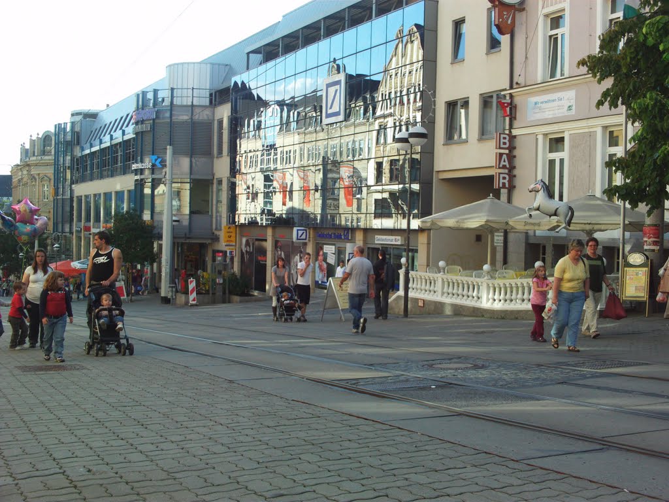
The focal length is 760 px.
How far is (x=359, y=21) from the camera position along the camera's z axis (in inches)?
1405

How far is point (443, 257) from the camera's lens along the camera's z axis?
97.7ft

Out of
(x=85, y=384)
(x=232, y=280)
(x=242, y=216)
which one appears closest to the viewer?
(x=85, y=384)

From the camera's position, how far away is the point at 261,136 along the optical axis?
4494 cm

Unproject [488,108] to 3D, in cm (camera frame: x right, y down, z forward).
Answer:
(541, -499, 2689)

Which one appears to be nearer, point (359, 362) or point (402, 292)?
point (359, 362)

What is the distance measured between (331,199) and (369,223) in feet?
12.9

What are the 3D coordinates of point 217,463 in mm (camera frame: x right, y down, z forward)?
(-873, 1587, 5727)

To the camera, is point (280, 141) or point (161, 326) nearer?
point (161, 326)

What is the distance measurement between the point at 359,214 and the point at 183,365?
23395 millimetres

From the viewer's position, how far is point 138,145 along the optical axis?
55000 mm

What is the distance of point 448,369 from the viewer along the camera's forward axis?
1052cm

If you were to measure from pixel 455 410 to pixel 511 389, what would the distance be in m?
1.52

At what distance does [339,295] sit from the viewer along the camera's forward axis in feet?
66.0

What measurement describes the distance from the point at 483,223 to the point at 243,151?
96.8 ft

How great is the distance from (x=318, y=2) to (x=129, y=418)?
36.7 m

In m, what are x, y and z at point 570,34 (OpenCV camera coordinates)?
(7.02, -6.42, 22.73)

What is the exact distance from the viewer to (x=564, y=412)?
763 cm

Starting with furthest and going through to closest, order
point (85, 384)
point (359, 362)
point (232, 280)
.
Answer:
1. point (232, 280)
2. point (359, 362)
3. point (85, 384)

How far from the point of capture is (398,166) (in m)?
31.1

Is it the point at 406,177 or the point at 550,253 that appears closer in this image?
the point at 550,253

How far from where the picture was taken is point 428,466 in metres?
5.64

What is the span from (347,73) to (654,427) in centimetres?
2983
